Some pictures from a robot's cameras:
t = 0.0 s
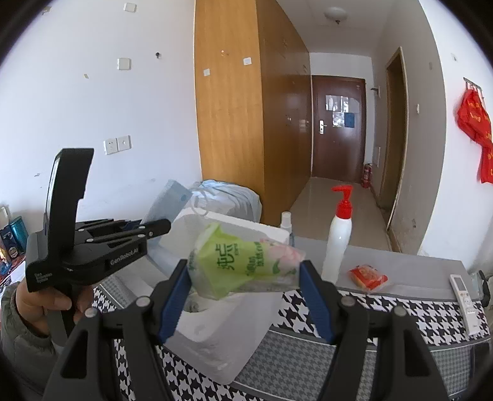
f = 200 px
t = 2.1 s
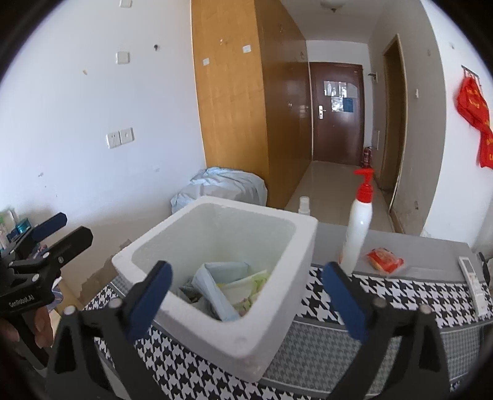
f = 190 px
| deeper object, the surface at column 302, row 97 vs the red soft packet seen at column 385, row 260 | The surface at column 302, row 97. |
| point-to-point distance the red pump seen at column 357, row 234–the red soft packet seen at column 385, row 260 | 12 cm. |
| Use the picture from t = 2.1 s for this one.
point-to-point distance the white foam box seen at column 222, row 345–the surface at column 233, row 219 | 18 cm. |
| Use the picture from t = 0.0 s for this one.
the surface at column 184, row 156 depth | 146 cm. |
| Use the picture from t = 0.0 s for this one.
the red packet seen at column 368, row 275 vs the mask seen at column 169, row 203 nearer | The mask. |
